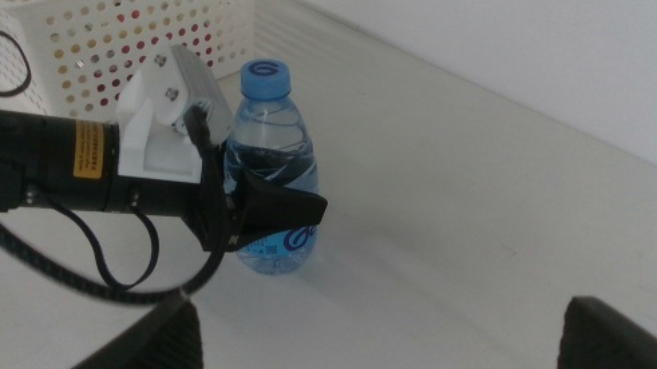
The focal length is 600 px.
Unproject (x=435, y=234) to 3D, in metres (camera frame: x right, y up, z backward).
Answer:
(0.090, -0.042, -0.504)

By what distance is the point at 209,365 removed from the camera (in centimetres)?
40.7

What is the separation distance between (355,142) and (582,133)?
0.239m

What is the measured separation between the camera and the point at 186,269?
471 mm

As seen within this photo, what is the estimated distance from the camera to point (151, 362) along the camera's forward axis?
9.5cm

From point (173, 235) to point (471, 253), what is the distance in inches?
9.55

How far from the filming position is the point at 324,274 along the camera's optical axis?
46.8 cm

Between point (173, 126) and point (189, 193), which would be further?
point (189, 193)

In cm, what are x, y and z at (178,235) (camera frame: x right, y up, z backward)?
(-12.1, -4.2, -49.8)

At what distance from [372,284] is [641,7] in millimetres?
345

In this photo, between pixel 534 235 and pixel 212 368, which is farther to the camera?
pixel 534 235

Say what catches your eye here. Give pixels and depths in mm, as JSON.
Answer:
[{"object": "bottle", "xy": [274, 162], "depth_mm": 397}, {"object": "dustbin", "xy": [125, 3], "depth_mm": 553}]

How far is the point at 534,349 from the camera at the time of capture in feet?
1.376

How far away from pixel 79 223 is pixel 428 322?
256 millimetres

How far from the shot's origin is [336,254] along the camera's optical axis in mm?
484

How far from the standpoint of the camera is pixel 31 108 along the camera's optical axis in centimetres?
61.1

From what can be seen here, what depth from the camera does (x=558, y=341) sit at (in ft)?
1.395

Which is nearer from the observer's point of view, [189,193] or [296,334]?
[189,193]
